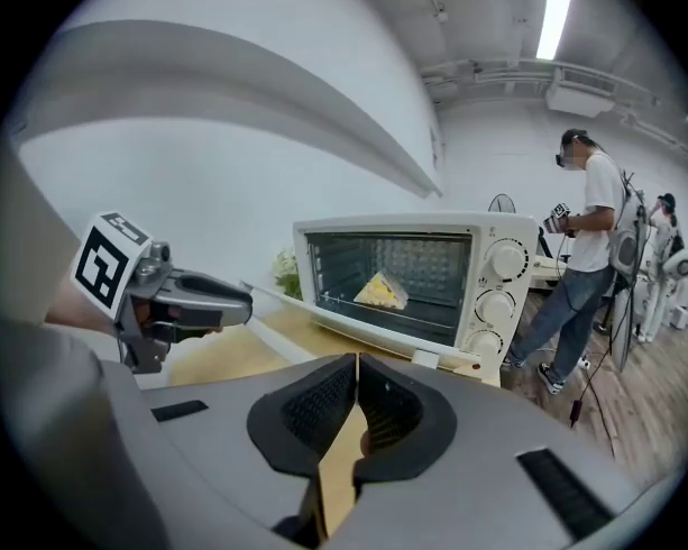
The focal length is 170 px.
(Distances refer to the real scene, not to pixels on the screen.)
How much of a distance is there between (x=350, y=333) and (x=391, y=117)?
107.3 cm

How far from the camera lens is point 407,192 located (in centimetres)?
140.6

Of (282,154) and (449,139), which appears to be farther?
(449,139)

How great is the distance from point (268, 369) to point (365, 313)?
0.234 metres

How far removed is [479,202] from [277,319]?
9.741ft

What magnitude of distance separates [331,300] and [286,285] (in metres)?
0.210

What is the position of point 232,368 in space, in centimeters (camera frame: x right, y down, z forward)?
(-23.8, 19.8, 30.1)

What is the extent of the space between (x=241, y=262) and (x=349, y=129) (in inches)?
30.18

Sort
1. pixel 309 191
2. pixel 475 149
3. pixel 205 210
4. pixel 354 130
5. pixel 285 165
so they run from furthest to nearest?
pixel 475 149, pixel 354 130, pixel 309 191, pixel 285 165, pixel 205 210

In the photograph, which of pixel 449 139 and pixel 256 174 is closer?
pixel 256 174

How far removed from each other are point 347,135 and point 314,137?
0.782 ft

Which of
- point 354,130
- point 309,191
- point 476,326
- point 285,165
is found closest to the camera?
point 476,326

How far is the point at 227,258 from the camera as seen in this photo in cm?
41.6

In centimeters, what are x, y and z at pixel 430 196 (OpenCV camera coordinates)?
(114.1, -104.4, 196.6)

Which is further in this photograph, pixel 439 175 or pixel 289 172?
pixel 439 175

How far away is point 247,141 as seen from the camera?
38.6 centimetres

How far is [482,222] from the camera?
15.9cm

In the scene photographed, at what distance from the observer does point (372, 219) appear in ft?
0.814

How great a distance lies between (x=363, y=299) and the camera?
344 mm

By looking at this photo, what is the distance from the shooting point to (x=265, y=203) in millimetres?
476

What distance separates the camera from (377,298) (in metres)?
0.323

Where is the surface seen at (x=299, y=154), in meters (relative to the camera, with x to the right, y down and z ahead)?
(-0.169, -0.437, 0.531)

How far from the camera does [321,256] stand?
1.340 feet
